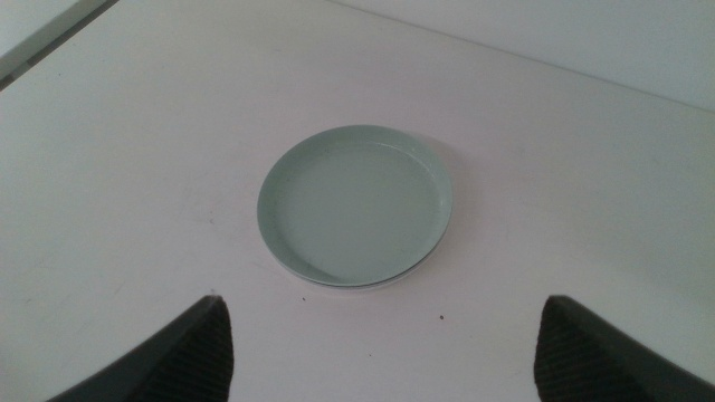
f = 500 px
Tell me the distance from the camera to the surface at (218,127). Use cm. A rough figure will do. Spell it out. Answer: fifty-eight centimetres
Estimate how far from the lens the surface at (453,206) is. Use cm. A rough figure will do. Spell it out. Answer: forty-seven centimetres
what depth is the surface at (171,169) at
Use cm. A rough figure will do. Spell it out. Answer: fifty-five centimetres
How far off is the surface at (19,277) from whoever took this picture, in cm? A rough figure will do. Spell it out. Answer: forty-nine centimetres
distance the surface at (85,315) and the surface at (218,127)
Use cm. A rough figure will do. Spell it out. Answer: twenty-four centimetres
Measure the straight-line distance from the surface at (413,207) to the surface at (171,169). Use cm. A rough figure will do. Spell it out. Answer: twenty-seven centimetres
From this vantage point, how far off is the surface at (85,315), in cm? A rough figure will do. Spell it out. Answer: forty-six centimetres
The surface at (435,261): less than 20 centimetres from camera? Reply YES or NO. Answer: NO
